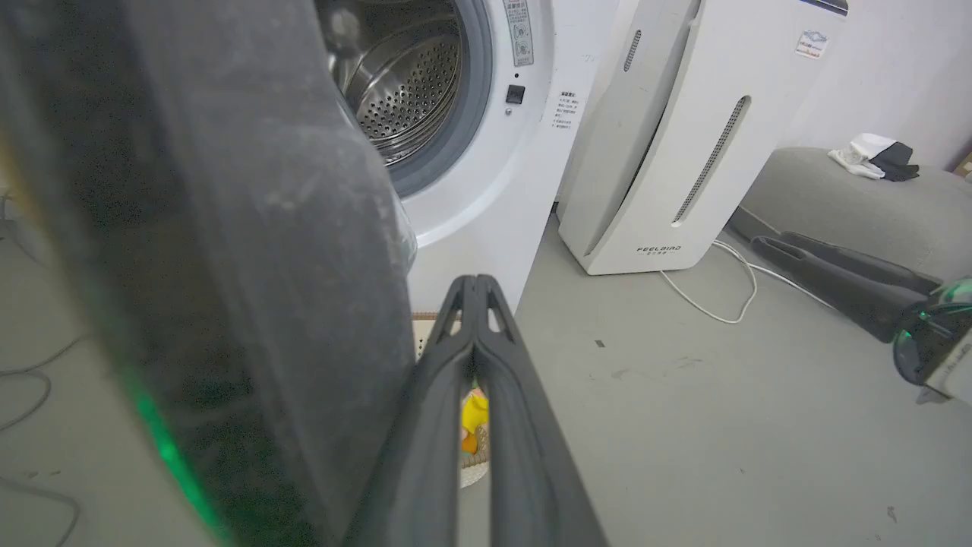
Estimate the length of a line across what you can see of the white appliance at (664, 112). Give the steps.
Physical span: about 40.8 cm
Endpoints: (608, 86), (766, 160)
Span in the image = sqrt((766 - 608)^2 + (160 - 86)^2) = 174 px
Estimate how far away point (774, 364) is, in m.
0.864
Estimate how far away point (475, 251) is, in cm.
60.6
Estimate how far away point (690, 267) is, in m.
1.136
